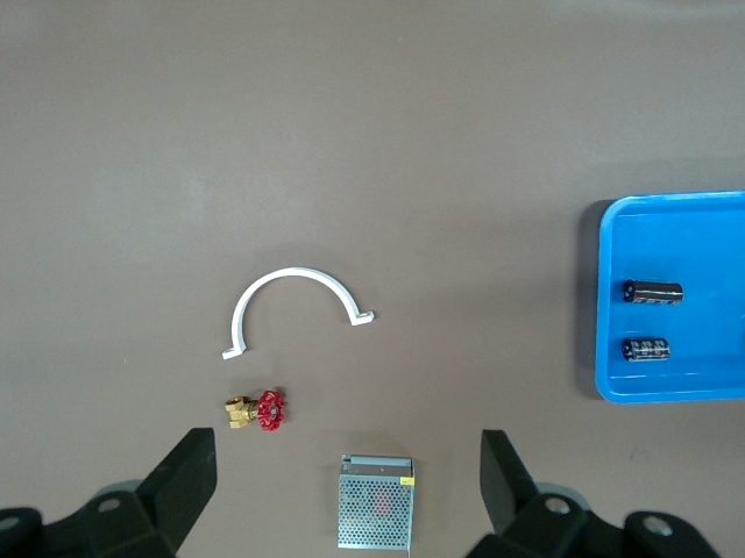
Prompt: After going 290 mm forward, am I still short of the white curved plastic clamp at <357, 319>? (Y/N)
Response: Y

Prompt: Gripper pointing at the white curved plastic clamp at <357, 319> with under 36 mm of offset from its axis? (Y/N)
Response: Y

